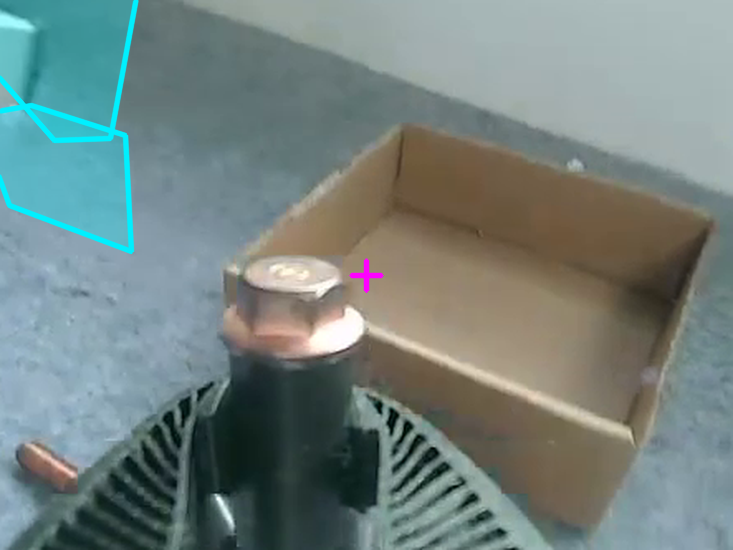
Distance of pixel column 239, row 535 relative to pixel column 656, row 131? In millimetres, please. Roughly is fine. approximately 406 mm
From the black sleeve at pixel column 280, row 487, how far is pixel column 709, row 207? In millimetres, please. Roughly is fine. approximately 391 mm
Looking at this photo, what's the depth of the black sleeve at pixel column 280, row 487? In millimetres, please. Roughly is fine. approximately 111 mm
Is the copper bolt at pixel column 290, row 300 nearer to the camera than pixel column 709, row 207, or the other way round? the copper bolt at pixel column 290, row 300
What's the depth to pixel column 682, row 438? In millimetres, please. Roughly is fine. approximately 297 mm
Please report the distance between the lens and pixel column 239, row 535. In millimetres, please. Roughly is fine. approximately 120 mm
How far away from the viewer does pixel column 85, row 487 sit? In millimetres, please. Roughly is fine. approximately 94 mm
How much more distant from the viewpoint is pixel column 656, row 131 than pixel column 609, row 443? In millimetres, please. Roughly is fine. approximately 224 mm
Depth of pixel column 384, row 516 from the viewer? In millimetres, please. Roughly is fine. approximately 94 mm
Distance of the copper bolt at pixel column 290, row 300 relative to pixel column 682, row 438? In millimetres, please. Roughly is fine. approximately 247 mm
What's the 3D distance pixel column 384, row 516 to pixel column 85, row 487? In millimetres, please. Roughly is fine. approximately 38 mm
